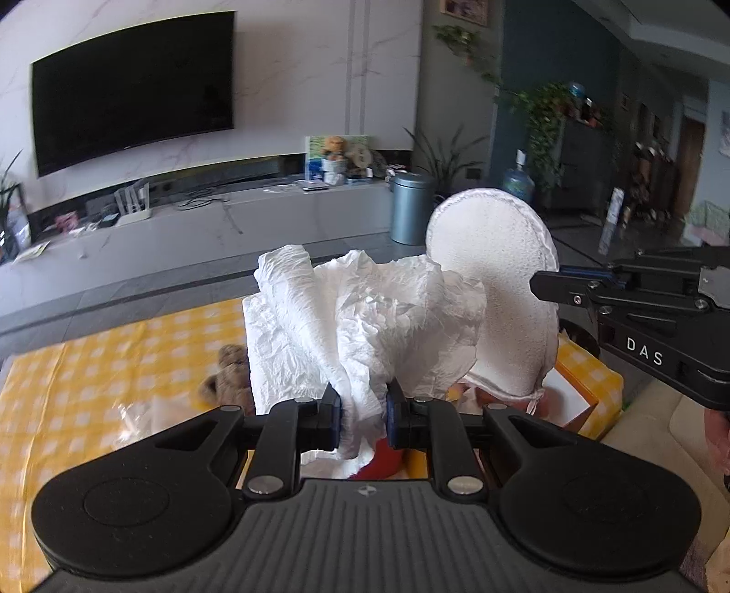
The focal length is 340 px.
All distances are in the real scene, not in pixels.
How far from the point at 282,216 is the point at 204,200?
43.3cm

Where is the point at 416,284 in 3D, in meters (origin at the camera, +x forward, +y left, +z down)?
(0.154, -0.022, -0.010)

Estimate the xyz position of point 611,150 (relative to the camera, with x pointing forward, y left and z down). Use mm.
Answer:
(2556, -2488, -1584)

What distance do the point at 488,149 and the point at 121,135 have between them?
246.3 centimetres

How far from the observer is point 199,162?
155.4 cm

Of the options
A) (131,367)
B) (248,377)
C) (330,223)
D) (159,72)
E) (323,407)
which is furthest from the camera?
(330,223)

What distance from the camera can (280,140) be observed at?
66.86 inches

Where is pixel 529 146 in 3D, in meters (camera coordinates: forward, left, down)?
(2.402, -1.353, -1.326)

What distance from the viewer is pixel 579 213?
9.448 ft

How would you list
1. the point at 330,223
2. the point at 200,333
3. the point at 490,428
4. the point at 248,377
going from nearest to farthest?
the point at 490,428
the point at 248,377
the point at 200,333
the point at 330,223

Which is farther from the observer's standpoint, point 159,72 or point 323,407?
point 159,72

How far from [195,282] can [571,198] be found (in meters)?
3.03

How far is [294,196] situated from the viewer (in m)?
1.68

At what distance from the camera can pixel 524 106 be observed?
2.10 meters

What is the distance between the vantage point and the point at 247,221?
1.62 meters

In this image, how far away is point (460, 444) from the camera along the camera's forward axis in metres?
0.08

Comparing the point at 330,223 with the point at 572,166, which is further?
the point at 572,166

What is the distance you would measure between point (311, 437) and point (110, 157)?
6.411 feet

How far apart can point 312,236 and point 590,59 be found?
330.5cm

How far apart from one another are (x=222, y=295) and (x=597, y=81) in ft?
12.78

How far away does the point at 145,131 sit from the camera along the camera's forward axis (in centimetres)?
125.7

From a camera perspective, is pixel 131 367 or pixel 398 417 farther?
pixel 131 367

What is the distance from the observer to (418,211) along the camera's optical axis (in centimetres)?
181.8
